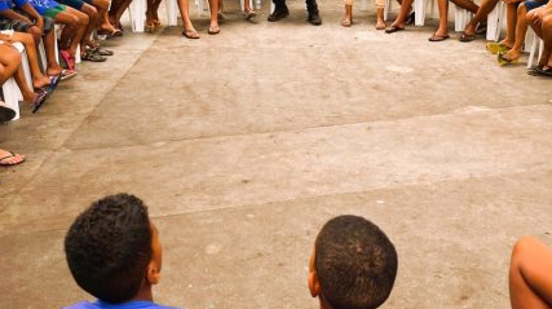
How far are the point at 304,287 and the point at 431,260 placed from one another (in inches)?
20.2

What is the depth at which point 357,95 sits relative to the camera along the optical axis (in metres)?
4.62

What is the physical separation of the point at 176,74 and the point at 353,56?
1428 mm

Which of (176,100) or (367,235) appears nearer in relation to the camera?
(367,235)

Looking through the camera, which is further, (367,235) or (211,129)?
(211,129)

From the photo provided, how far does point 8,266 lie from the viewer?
107 inches

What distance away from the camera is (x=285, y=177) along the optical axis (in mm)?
3410

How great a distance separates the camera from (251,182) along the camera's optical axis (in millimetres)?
3367

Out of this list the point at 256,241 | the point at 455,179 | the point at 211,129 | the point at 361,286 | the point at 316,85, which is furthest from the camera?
the point at 316,85

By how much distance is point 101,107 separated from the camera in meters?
4.51

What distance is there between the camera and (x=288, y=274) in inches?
102

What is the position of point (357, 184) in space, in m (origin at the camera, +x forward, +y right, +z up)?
(3.32, 0.39, -0.14)

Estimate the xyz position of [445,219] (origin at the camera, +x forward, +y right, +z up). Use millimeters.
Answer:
(2964, 716, -273)

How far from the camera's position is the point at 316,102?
177 inches

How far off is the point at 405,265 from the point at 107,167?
1.69 meters

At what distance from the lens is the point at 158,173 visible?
3500 mm

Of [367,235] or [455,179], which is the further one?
[455,179]

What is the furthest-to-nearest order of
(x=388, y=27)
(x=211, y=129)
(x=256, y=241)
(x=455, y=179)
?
(x=388, y=27) > (x=211, y=129) > (x=455, y=179) > (x=256, y=241)

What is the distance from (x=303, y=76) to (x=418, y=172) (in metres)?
1.84

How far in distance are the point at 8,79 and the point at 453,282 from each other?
2.93m

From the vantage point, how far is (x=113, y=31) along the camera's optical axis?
628 centimetres

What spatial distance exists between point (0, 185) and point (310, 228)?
1.57 metres

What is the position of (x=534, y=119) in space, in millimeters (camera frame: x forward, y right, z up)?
(4116, 1531, 207)
